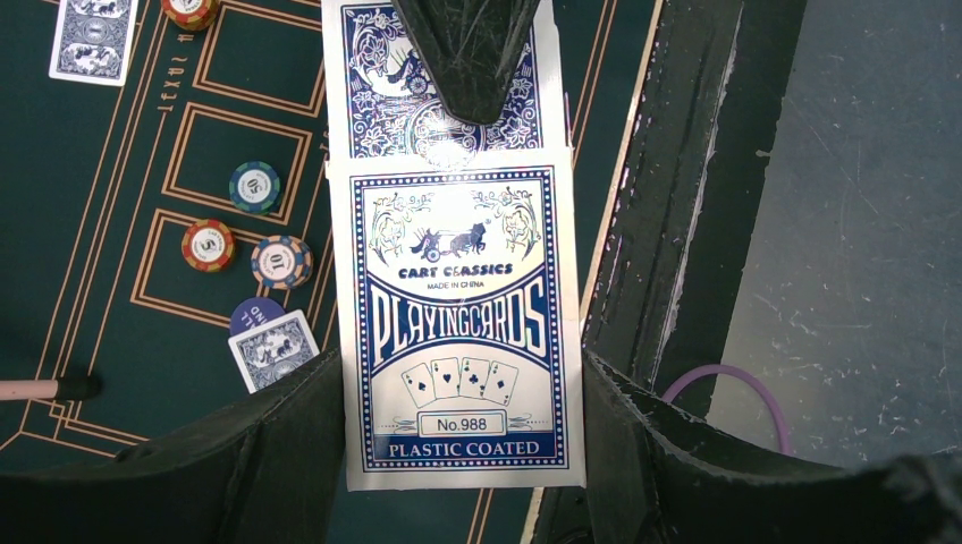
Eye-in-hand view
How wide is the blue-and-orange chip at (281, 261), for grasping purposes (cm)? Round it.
5 cm
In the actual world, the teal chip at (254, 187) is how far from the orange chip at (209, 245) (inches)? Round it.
2 in
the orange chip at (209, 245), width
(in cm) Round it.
4 cm
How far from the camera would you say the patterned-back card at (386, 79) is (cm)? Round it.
13 cm
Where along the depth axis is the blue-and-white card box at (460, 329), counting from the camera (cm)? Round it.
13 cm
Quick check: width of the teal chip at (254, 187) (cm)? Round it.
4 cm
